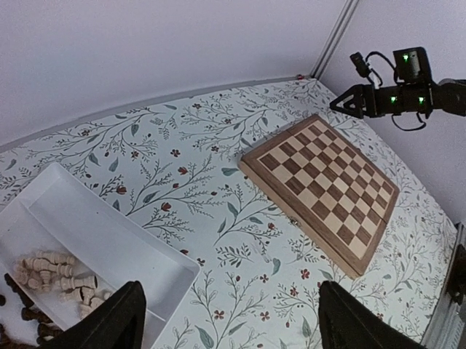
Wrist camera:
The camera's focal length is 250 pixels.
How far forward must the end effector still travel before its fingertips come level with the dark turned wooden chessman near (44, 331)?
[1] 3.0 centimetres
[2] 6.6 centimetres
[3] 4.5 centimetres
[1]
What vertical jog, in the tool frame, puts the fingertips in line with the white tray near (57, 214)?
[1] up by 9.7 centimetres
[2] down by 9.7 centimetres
[2]
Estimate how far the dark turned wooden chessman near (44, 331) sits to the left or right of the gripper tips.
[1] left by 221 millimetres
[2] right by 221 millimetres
[1]
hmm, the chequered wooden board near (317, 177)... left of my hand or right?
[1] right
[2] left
[1]
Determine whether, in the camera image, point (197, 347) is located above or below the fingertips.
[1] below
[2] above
[1]
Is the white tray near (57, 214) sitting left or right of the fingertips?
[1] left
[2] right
[1]
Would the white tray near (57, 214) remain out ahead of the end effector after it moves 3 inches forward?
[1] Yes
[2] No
[1]
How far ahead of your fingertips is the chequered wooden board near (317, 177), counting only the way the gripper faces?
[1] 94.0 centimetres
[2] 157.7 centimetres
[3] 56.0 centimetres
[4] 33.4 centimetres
[4]
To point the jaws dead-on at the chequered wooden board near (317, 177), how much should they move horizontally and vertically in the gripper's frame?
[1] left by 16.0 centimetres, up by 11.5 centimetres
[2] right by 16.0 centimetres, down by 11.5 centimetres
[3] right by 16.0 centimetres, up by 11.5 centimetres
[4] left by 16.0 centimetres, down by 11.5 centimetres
[2]
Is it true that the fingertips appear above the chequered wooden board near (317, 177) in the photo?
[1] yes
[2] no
[2]
